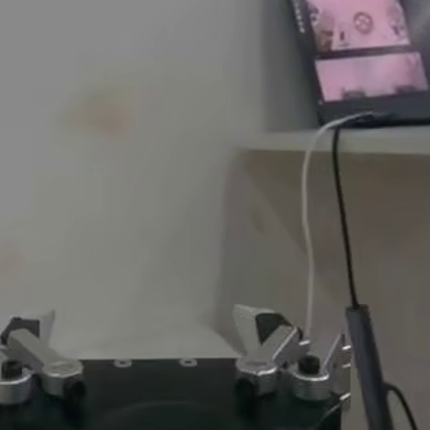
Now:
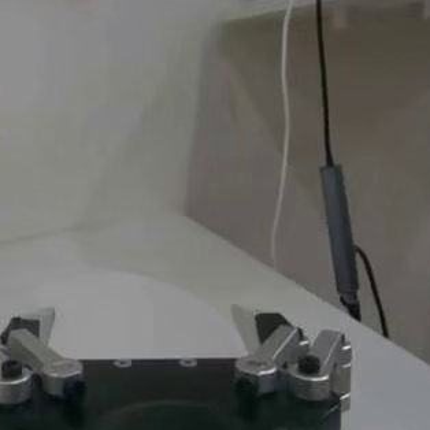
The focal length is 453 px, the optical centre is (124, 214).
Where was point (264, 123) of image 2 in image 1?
[290, 237]
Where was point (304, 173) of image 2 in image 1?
[333, 283]
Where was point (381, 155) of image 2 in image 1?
[411, 262]
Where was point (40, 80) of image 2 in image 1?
[74, 207]
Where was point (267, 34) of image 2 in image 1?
[289, 154]
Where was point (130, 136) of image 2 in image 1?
[159, 255]
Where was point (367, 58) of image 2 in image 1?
[389, 171]
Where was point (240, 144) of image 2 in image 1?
[266, 257]
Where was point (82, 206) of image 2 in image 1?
[113, 323]
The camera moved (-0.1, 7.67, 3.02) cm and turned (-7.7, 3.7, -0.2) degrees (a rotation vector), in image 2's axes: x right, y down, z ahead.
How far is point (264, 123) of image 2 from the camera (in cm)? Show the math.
Match in image 1: (290, 237)
Lens distortion: small
Corrected for the turn = (290, 237) rotated by (7.7, -3.7, 0.2) degrees = (258, 177)
Disparity in y = 177 − 123 = 54 px
Pixels from centre = 177 − 214 = -37 px
Depth = (focal length × move down − pixels from centre × move ahead) / disparity = (453 × 7.67 − (-37) × 3.02) / 54 = (3474.51 − (-111.74)) / 54 = 3586.25 / 54 = 66.4 cm
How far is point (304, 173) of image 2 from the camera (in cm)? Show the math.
Match in image 1: (333, 283)
Lens distortion: small
Corrected for the turn = (333, 283) rotated by (7.7, -3.7, 0.2) degrees = (296, 221)
Disparity in y = 221 − 173 = 48 px
Pixels from centre = 221 − 214 = 7 px
Depth = (focal length × move down − pixels from centre × move ahead) / disparity = (453 × 7.67 − 7 × 3.02) / 48 = (3474.51 − 21.14) / 48 = 3453.37 / 48 = 71.9 cm
